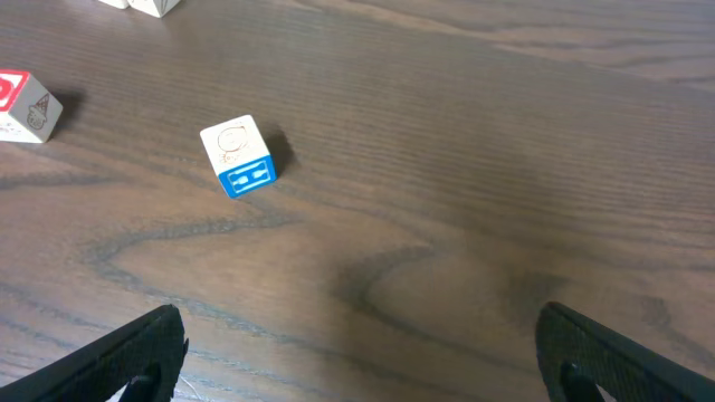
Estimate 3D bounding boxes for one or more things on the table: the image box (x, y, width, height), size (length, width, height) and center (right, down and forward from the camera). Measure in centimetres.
white toy block: [200, 115, 76, 83], [3.3, 3.0, 3.0], [-6.7, -2.3, 20.9] cm

